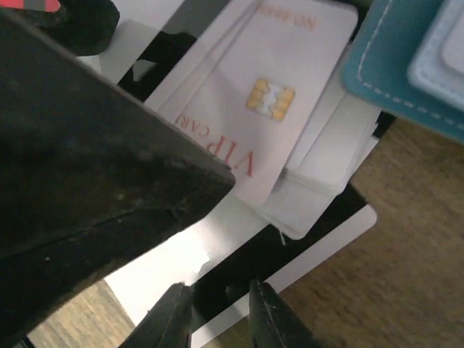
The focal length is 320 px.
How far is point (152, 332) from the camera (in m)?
0.064
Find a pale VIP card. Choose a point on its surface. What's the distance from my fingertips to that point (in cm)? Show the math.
Where the fingertips would meet: at (220, 302), depth ≈ 9.5 cm
Pale VIP card: at (247, 114), depth ≈ 8.9 cm
Ahead = object depth - fingertip depth = 8.9 - 9.5 = -0.6 cm
Right of the fingertips ≈ 0.8 cm
Down from the fingertips ≈ -5.5 cm
Total distance = √(ahead² + right² + down²) = √((-0.6)² + 0.8² + (-5.5)²) = 5.6 cm
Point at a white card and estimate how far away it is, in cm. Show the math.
Position in the image: (326, 168)
Opposite edges: (319, 135), (359, 157)
Size in pixels = √((359 - 319)² + (157 - 135)²) = 46 px
True size ≈ 1.2 cm
Depth = focal length × true size / size in pixels = 320 × 1.2 / 46 = 8.3 cm
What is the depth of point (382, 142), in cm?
8.6
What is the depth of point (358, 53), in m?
0.077
